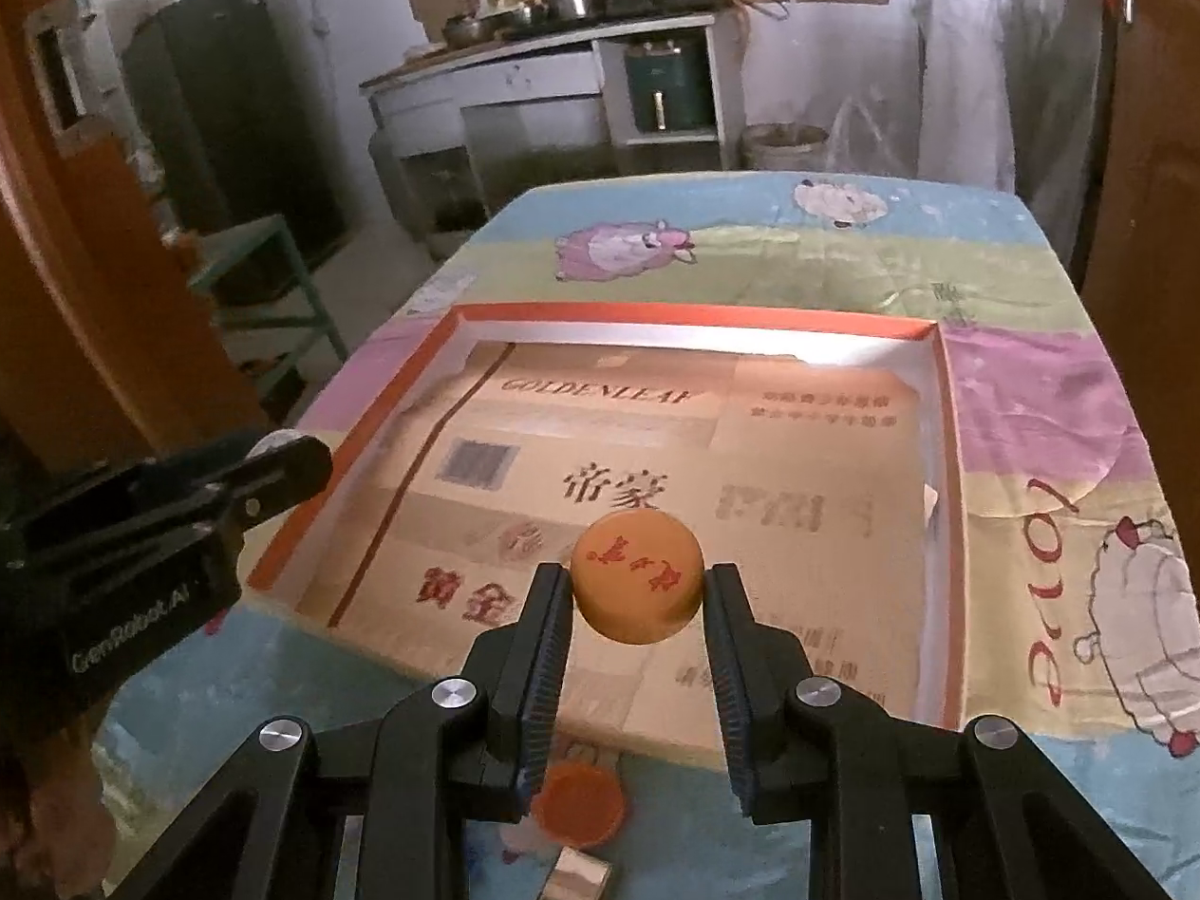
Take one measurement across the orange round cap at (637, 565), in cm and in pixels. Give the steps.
Actual span ≈ 2.9 cm
Edge pixels: (630, 510), (647, 644)
Apparent span = √((647 − 630)² + (644 − 510)²) = 135 px
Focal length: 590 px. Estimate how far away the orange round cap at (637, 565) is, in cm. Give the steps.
Depth = focal length × actual span / apparent span = 590 × 2.9 / 135 = 12.7 cm
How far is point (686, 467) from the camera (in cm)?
27.2
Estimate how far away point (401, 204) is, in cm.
207.9
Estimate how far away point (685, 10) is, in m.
1.251
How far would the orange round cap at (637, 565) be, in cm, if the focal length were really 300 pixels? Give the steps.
Depth = focal length × actual span / apparent span = 300 × 2.9 / 135 = 6.4 cm
